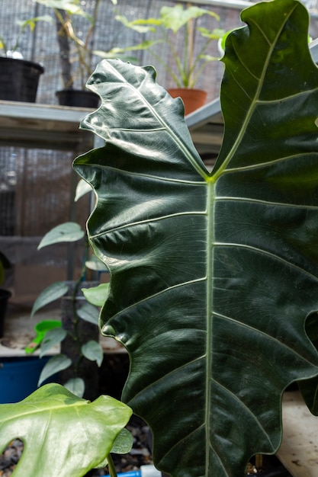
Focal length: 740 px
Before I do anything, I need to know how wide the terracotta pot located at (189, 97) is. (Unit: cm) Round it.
Around 13 cm across.
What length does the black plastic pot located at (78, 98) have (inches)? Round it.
Probably 6 in.
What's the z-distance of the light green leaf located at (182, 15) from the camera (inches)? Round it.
93 in from the camera.
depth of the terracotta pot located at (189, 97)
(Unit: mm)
About 2544 mm from the camera.
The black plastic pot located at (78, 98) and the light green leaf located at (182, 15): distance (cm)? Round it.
Around 50 cm.
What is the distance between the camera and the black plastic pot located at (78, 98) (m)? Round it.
Looks like 2.62 m.
